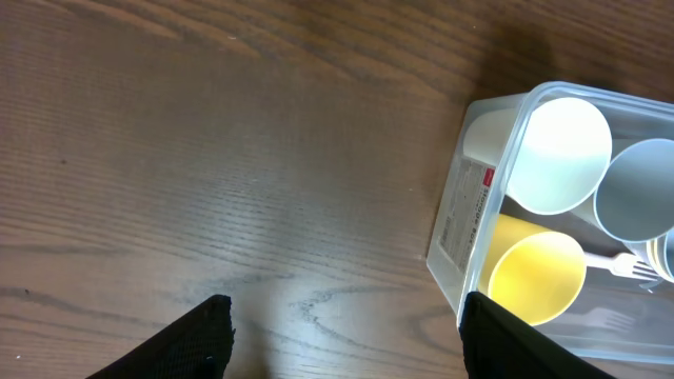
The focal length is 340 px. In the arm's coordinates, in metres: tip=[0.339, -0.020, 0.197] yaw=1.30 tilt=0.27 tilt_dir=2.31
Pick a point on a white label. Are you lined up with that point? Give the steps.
White label: at (476, 173)
Going straight down, the gripper lands at: (303, 174)
Error right in the picture: about 0.122 m
Error up in the picture: about 0.011 m
Picture right, in the arm's axes = (cos(yaw), sin(yaw)) = (cos(1.30), sin(1.30)) = (0.267, 0.964)
Picture up, in the arm's axes = (-sin(yaw), cos(yaw)) = (-0.964, 0.267)
Move = error right * picture right + error up * picture up = 0.122 * (0.267, 0.964) + 0.011 * (-0.964, 0.267) = (0.022, 0.121) m
New position = tip + move = (0.339, -0.020) + (0.022, 0.121) = (0.361, 0.101) m
Length of the move = sqrt(0.022^2 + 0.121^2) = 0.123 m
Lined up (within 0.02 m)? 0.123 >= 0.02, so no
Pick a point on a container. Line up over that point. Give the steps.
Container: at (614, 325)
Going straight down, the gripper lands at: (303, 174)
Error right in the picture: about 0.347 m
Error up in the picture: about -0.181 m
Picture right, in the arm's axes = (cos(yaw), sin(yaw)) = (cos(1.30), sin(1.30)) = (0.267, 0.964)
Picture up, in the arm's axes = (-sin(yaw), cos(yaw)) = (-0.964, 0.267)
Move = error right * picture right + error up * picture up = 0.347 * (0.267, 0.964) + (-0.181) * (-0.964, 0.267) = (0.267, 0.286) m
New position = tip + move = (0.339, -0.020) + (0.267, 0.286) = (0.606, 0.266) m
Length of the move = sqrt(0.267^2 + 0.286^2) = 0.391 m
Already lined up (within 0.02 m)? 0.391 >= 0.02, so no
